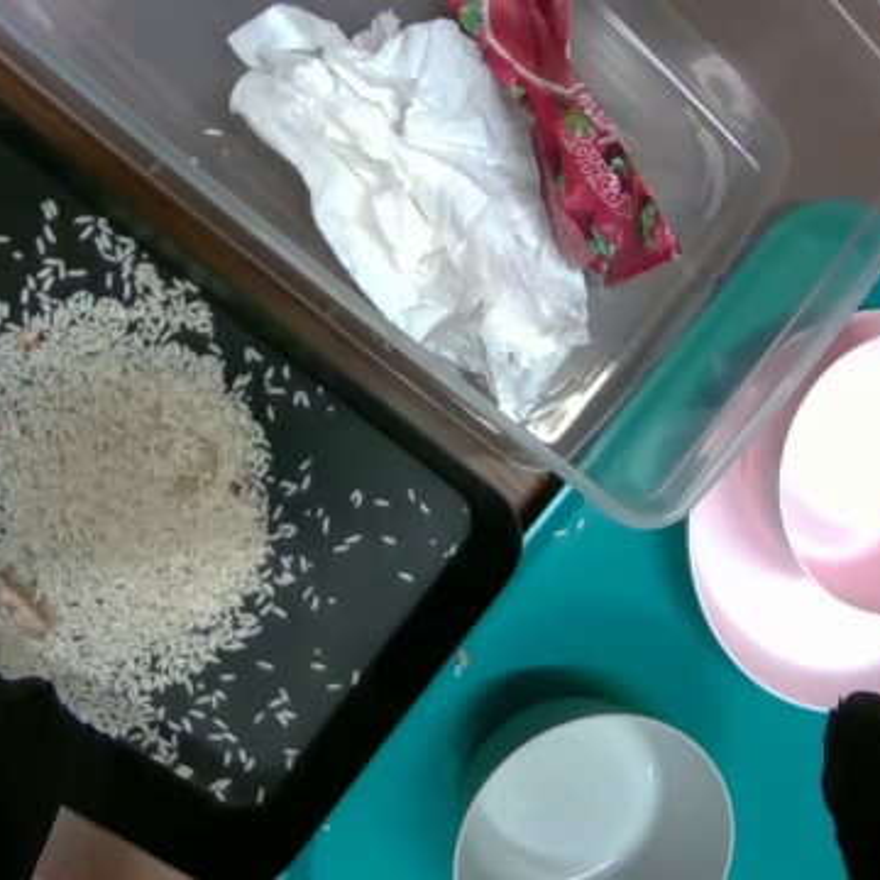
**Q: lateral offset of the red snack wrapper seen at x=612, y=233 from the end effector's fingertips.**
I'd say 5.9cm right.

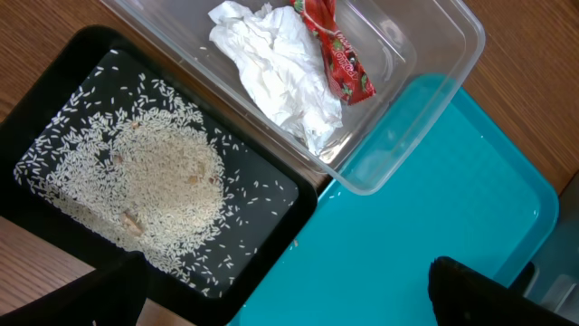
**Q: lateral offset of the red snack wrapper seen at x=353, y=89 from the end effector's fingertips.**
I'd say 6.1cm right.

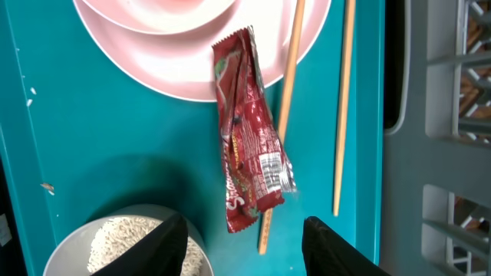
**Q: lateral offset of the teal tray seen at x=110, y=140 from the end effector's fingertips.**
I'd say 11.2cm left.

